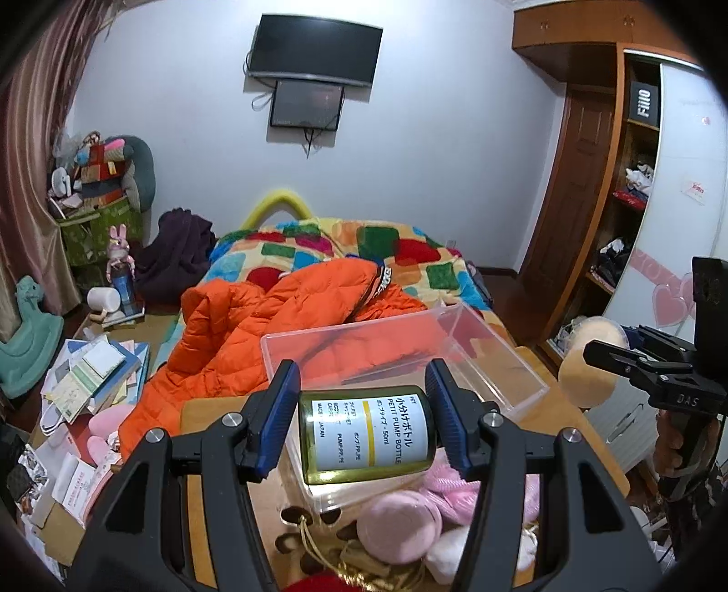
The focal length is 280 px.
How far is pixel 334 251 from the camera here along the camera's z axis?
986mm

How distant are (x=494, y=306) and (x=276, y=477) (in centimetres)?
206.2

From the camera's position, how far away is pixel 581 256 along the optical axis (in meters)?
1.194

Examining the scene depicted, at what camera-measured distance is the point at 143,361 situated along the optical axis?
21.21 inches

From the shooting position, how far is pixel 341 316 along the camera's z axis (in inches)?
15.69

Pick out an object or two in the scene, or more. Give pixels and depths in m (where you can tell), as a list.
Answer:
- pink round case (398, 524): 0.146 m
- orange jacket (282, 328)
- small olive-green pump bottle (367, 435): 0.089 m
- clear plastic bin (496, 360)

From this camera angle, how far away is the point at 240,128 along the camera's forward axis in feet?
4.331

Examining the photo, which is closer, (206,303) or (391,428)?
(391,428)

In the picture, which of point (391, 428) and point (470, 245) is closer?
point (391, 428)

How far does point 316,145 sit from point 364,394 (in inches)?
67.89

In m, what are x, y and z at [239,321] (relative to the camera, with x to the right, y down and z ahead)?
(-0.202, 0.044, 0.418)

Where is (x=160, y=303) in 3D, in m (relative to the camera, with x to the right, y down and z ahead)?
(-0.688, 0.033, 0.762)

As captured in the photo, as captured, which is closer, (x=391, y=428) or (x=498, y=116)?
(x=391, y=428)

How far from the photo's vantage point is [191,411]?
23.4 centimetres

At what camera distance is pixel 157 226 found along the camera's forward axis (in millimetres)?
1425

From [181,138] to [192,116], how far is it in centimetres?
14.7

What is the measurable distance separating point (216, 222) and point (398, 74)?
1.510m

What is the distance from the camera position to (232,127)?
1300 millimetres
